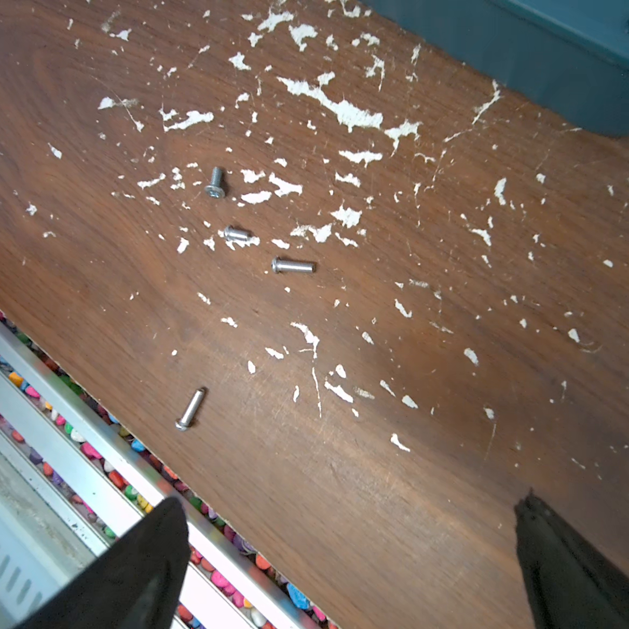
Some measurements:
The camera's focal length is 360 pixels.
Question: how far should the hand go to the side and up or down to be in front of the small silver screw seen at (234, 234)
(in centimeters)
Answer: 6.6 centimeters to the left / 3.3 centimeters up

Question: Gripper needs to go left or right to reach the small grey screw seen at (213, 190)?
Answer: Left

Question: Looking down the gripper's axis, how far ahead of the tips is the dark teal storage box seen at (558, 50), in centimeters?
Answer: 9.6 centimeters

Question: Is the dark teal storage box on the gripper's right or left side?
Answer: Right

Question: Forward gap along the tool axis between gripper tips and the small grey screw seen at (213, 190), in centimeters?
Answer: 15.5 centimeters

Question: How much more must the gripper move forward for its fingers to be level with the small silver screw seen at (234, 234), in centimeters?
Answer: 14.3 centimeters

